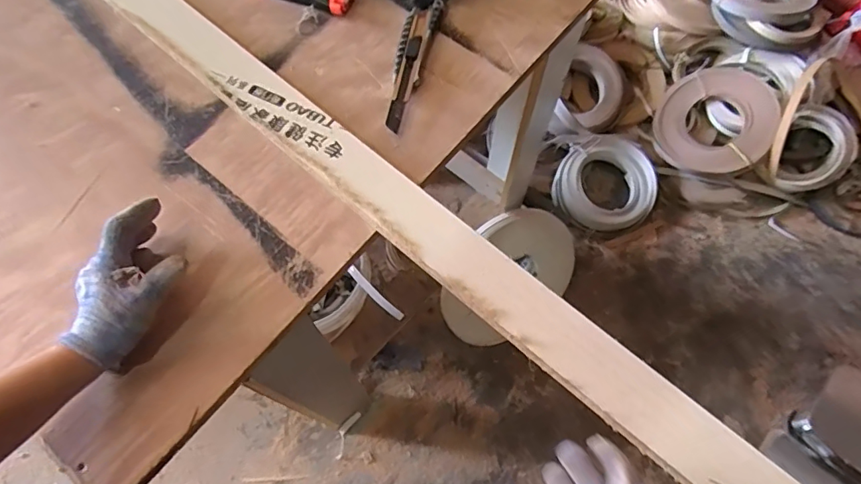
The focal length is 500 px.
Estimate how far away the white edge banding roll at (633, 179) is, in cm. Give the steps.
Edge pixels: (551, 183), (658, 183)
True span ~ 30.1 cm
Apparent span = 658 - 551 = 107 px
Depth = focal length * true span / apparent span = 500 * 30.1 / 107 = 140.7 cm
